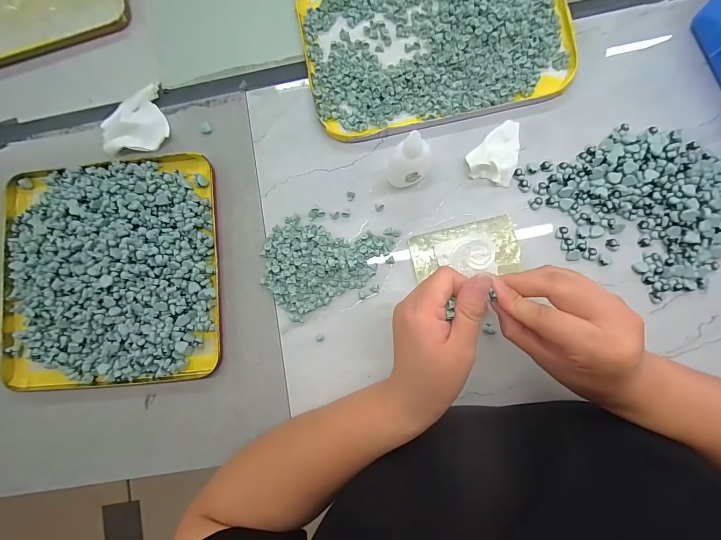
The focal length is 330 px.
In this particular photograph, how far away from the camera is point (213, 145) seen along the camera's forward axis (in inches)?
14.60

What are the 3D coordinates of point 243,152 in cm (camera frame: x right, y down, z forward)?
(-13.1, -13.2, 36.7)

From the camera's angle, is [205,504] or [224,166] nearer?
[205,504]

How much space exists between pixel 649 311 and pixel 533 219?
13.9cm

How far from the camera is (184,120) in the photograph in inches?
14.79

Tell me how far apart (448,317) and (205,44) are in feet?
1.343

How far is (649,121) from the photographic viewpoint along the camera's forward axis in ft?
1.089

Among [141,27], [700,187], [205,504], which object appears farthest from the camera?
[141,27]

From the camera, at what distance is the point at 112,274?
32.6cm

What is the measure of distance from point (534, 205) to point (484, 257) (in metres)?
0.095

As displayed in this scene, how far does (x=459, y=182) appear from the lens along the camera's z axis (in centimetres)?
34.3

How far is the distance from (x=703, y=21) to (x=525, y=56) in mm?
169

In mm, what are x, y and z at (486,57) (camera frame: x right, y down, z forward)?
(132, -222, 342)

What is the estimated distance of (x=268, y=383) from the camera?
33.9 cm

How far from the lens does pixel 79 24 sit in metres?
0.398

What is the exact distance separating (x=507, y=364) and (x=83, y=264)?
43.7cm

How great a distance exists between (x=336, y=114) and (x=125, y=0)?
301mm

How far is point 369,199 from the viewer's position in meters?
0.350

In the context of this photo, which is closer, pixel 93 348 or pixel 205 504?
pixel 205 504

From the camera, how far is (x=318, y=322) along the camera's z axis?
341 mm

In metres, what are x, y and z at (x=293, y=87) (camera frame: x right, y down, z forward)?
(-0.076, -0.206, 0.370)

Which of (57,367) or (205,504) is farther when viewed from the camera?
(57,367)

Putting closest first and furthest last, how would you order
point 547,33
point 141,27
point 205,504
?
point 205,504 < point 547,33 < point 141,27
